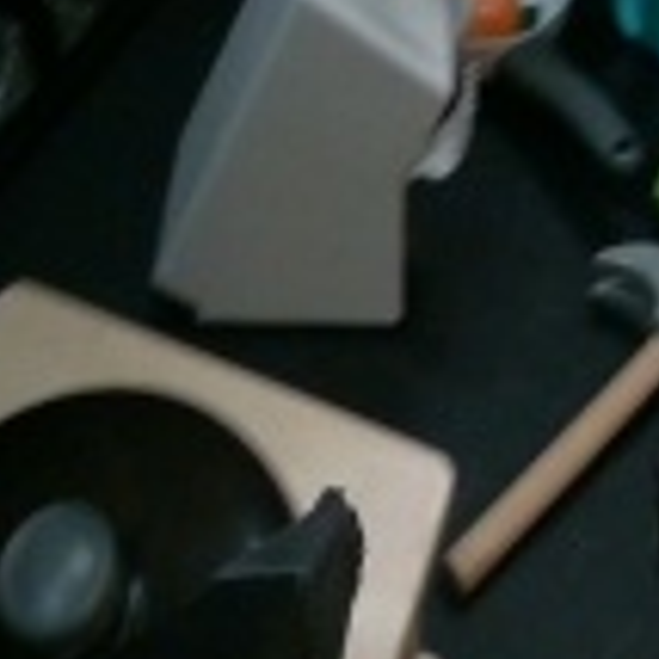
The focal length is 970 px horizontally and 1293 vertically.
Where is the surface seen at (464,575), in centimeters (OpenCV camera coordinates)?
(5.1, 7.0, 36.1)

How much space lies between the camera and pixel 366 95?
14.33 inches

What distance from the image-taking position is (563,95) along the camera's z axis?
0.460 meters

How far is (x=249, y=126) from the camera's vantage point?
1.250ft

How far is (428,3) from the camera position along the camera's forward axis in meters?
0.375

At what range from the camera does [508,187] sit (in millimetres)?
480

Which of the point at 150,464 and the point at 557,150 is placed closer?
the point at 150,464

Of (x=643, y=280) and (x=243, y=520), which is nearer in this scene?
(x=243, y=520)

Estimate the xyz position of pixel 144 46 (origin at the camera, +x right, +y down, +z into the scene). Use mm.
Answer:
(-100, -117, 559)

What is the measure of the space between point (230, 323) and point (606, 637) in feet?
0.649

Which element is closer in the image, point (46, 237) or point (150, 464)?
point (150, 464)

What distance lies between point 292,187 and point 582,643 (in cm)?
17.6

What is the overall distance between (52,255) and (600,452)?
0.871 feet

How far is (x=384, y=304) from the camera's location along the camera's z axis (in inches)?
16.88

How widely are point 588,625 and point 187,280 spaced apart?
0.204 m

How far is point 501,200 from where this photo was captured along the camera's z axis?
0.476 meters

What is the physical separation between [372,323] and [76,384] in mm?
163

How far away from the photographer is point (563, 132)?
19.51 inches

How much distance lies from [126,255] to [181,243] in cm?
6.3

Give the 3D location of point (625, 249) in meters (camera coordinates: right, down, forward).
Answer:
(0.134, -0.027, 0.424)

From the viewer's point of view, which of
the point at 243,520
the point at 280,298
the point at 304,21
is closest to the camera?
the point at 243,520

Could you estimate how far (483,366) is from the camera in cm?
42.9

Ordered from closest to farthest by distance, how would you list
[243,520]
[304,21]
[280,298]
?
[243,520] → [304,21] → [280,298]
